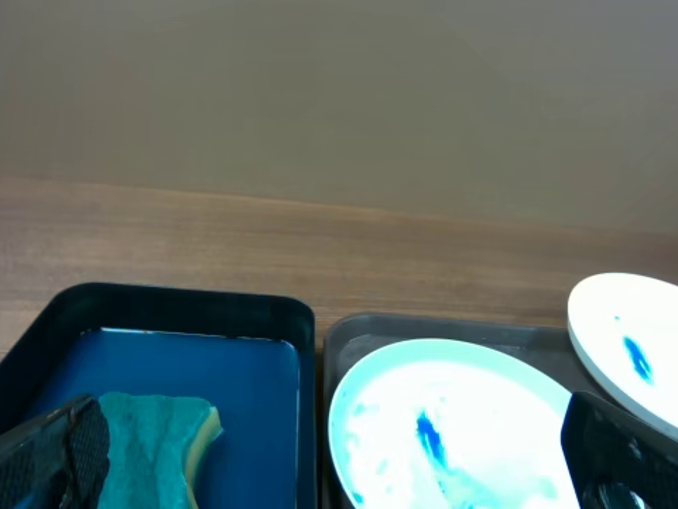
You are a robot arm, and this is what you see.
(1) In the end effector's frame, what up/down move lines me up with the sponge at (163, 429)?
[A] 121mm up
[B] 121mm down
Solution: [B]
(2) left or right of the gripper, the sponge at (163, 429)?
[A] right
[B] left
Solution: [B]
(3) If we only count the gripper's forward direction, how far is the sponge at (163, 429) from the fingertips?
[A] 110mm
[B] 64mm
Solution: [A]
